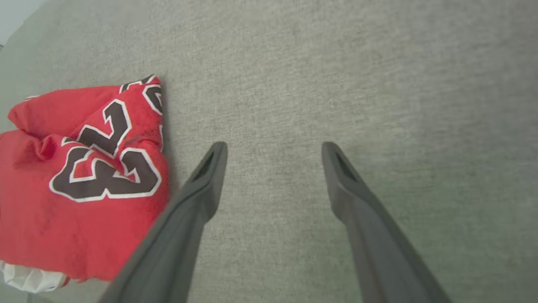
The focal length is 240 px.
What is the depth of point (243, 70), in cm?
16.5
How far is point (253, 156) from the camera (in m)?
0.153
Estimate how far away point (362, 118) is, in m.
0.130
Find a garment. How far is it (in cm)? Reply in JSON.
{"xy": [76, 166], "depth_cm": 16.4}
